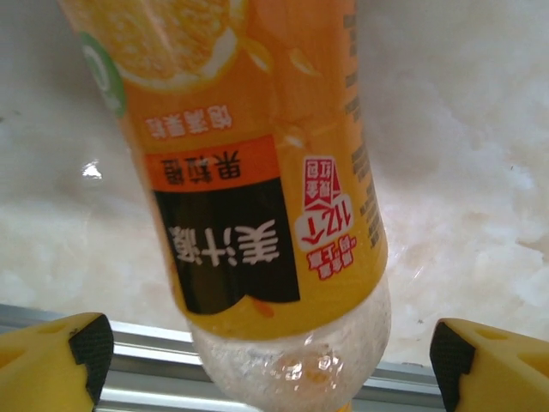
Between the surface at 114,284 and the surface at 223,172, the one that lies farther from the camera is the surface at 114,284.
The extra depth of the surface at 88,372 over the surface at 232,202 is 2.1 cm.
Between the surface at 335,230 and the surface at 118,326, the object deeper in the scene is the surface at 118,326.
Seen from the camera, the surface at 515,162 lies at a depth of 13.3 cm.
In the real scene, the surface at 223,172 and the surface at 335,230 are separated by 2.6 cm, point to point.
